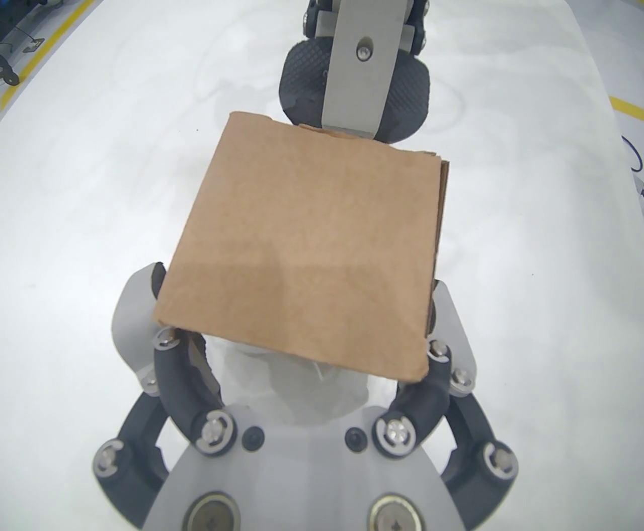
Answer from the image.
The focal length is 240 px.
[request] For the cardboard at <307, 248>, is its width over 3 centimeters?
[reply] yes
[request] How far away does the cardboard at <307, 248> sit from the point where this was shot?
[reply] 0.074 meters
